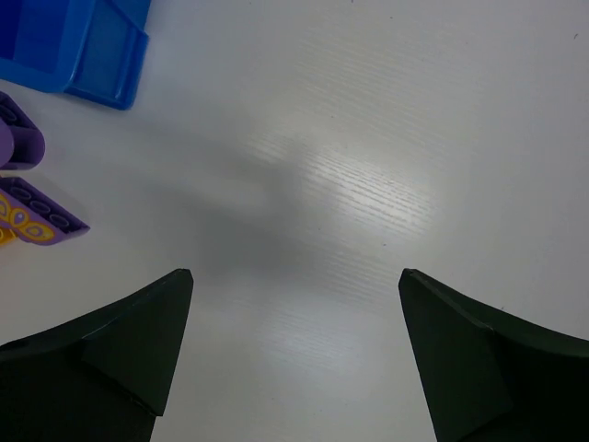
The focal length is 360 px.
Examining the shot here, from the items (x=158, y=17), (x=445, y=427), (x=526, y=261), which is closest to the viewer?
(x=445, y=427)

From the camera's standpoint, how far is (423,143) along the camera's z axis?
271 mm

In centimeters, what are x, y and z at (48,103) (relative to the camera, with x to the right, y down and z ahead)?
(-18.3, -8.8, 25.9)

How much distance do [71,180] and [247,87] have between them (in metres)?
0.148

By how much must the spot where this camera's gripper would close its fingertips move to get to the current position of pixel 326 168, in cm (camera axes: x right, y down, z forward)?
(2.2, -6.4, 12.3)

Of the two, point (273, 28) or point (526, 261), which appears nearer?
point (273, 28)

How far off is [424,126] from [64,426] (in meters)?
0.268

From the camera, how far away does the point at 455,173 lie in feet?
0.904

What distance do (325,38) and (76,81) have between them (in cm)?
16.3

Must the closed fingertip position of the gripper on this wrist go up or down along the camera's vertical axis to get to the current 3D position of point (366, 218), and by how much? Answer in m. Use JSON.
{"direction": "up", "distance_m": 0.027}

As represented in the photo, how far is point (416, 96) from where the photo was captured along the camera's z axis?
0.266 metres

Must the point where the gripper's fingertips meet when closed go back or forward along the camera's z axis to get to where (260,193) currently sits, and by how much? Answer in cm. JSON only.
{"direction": "forward", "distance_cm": 12.5}

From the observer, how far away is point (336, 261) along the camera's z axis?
283 millimetres

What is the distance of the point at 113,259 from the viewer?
27.8 centimetres

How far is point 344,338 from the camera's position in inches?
11.54

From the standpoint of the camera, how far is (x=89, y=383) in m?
0.077

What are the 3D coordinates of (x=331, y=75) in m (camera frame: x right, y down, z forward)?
(0.022, -0.109, 0.262)

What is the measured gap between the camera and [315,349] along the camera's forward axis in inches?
11.57

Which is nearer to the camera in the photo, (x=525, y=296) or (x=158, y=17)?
(x=158, y=17)

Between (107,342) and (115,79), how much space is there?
0.210 metres

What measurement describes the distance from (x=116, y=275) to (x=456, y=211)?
269 millimetres

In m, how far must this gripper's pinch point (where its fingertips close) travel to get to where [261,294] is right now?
0.143

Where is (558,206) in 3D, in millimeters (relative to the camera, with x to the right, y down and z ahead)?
(202, -15, 282)

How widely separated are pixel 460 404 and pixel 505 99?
0.819 ft

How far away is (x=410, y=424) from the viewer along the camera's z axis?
1.007 feet

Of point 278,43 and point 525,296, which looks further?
point 525,296

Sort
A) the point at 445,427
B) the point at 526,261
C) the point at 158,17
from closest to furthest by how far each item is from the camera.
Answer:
1. the point at 445,427
2. the point at 158,17
3. the point at 526,261
